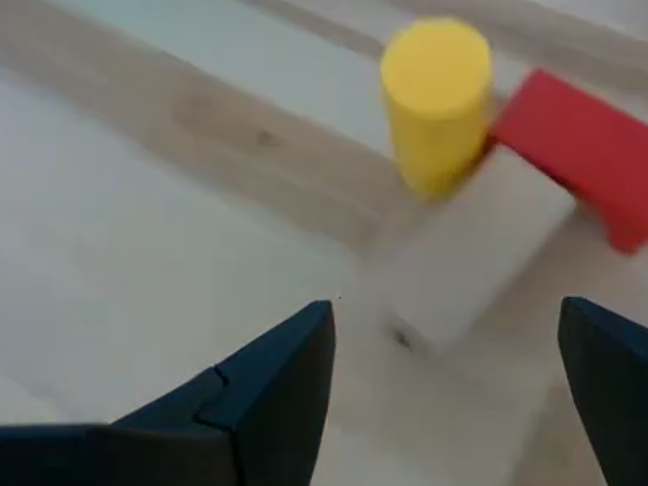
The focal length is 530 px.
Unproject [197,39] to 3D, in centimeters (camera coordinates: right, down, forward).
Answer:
(-5.4, -8.9, 23.5)

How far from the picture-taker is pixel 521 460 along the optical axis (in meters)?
0.157

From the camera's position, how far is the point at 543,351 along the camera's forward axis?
0.164m

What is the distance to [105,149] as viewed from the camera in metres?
0.227

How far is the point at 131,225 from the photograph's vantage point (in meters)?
0.214

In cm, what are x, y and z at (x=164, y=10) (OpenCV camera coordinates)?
(-7.1, -10.4, 24.4)

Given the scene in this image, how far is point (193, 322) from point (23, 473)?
6.25 inches

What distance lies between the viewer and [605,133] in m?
0.149

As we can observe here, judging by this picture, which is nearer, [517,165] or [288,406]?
[288,406]

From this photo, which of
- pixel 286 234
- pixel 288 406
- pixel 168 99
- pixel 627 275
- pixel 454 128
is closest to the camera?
pixel 288 406

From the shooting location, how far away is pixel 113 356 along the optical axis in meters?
0.199

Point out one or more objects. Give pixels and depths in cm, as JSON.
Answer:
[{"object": "red arch block", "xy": [597, 154], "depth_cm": 14.8}, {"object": "plain wood block", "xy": [466, 254], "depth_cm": 15.1}, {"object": "yellow cylinder", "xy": [435, 81], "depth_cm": 13.5}]

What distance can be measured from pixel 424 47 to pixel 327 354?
8.8 cm

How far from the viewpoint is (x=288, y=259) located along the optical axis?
0.195 metres

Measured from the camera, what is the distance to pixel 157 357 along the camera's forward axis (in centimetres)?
19.5

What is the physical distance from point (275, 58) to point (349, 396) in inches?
5.50

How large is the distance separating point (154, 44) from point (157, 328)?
12.5cm

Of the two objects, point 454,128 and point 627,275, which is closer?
point 454,128
